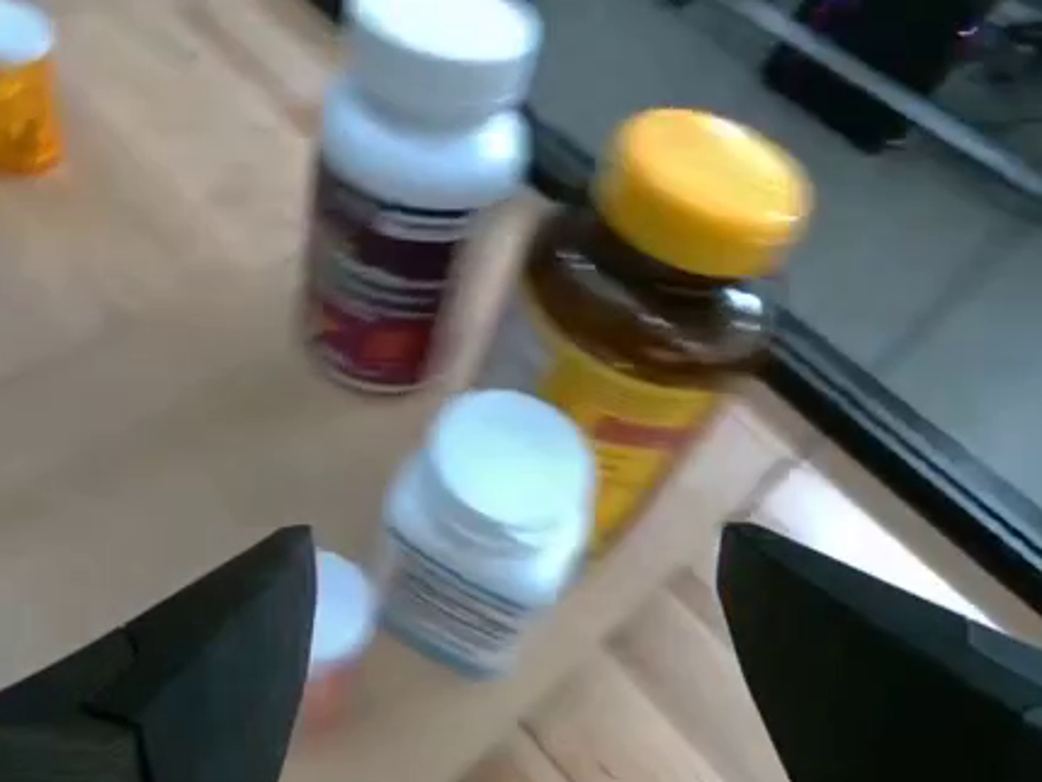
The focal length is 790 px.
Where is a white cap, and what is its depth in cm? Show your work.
Position in the image: (443, 35)
Edges: (350, 49), (535, 49)
Size in the image = 535 - 350 = 185 px
Actual size ≈ 4.9 cm
Distance from the camera = focal length × actual size / size in the image = 790 × 4.9 / 185 = 20.9 cm
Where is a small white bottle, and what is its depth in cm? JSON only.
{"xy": [491, 496], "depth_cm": 17.6}
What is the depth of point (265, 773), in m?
0.085
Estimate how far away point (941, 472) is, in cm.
37.5
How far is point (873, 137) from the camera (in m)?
2.312
